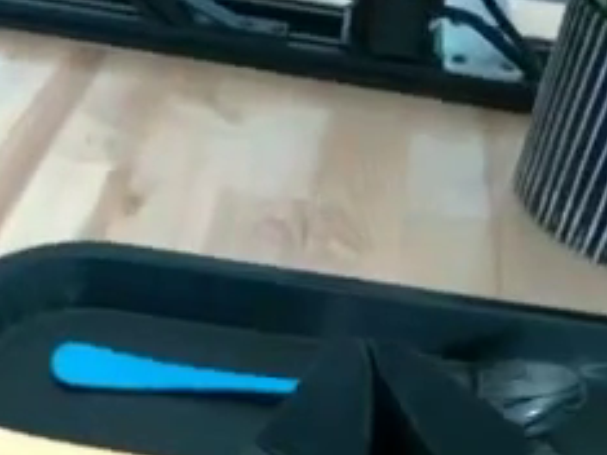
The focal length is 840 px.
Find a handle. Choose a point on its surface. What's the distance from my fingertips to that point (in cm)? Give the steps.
Where the fingertips would meet: at (362, 367), depth ≈ 10.9 cm
Handle: at (89, 365), depth ≈ 31.5 cm
Ahead = object depth - fingertip depth = 31.5 - 10.9 = 20.6 cm
Right of the fingertips ≈ -8.3 cm
Down from the fingertips ≈ 3.4 cm
Total distance = √(ahead² + right² + down²) = √(20.6² + (-8.3)² + 3.4²) = 22.5 cm
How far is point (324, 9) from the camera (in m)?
0.553
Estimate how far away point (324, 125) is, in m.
0.476
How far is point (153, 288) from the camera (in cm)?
34.0
